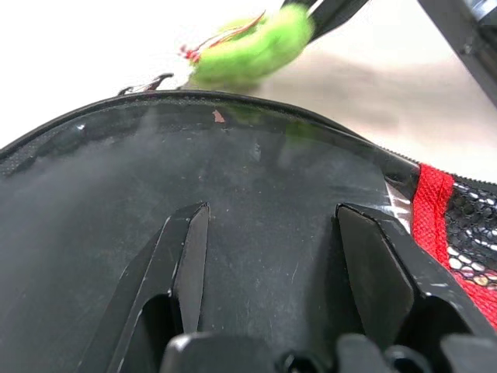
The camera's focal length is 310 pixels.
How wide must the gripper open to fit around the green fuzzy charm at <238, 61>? Roughly 2.3 cm.
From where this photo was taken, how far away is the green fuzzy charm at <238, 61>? The depth is 14.6 cm.
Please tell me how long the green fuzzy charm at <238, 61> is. 6.5 cm end to end.
